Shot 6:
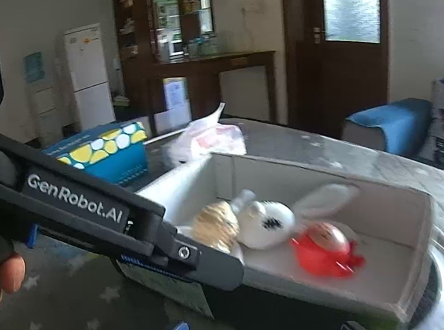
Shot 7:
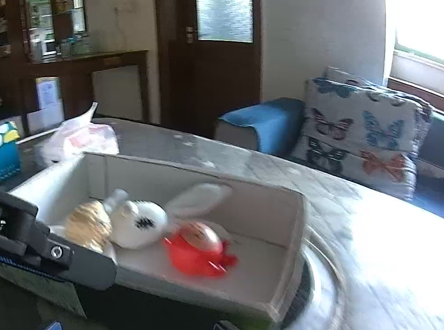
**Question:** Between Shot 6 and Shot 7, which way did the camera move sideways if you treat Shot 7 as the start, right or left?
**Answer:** left

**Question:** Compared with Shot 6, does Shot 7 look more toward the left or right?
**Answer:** right

